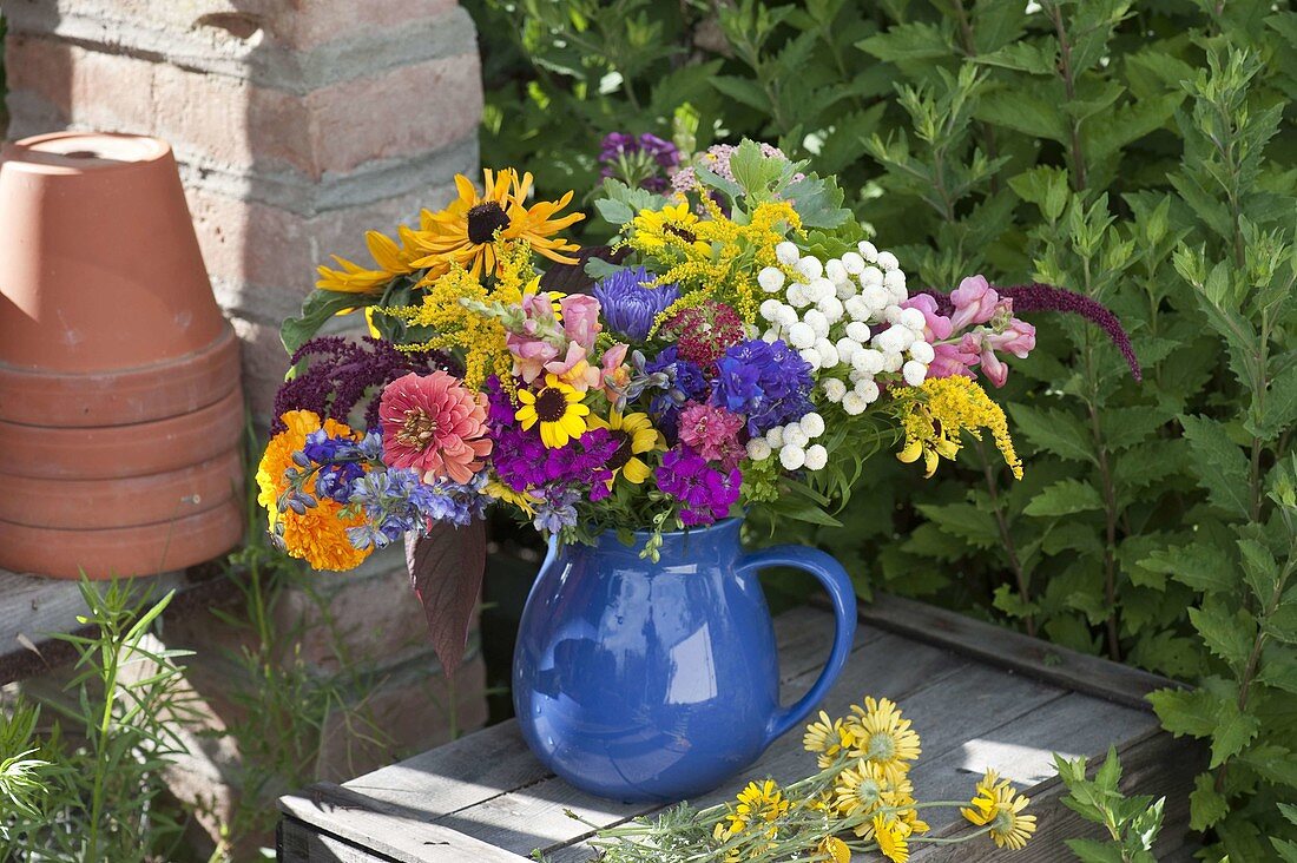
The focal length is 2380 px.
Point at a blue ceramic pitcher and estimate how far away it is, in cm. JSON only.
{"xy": [662, 661], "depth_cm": 141.8}
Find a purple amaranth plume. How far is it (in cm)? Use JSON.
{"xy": [1059, 303], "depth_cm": 139.4}
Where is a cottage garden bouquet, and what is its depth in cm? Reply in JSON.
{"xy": [621, 364], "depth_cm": 131.9}
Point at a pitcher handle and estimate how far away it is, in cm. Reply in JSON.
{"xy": [840, 613], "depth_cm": 145.0}
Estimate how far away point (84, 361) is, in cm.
160.1
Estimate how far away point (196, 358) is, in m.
1.638
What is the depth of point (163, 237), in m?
1.618
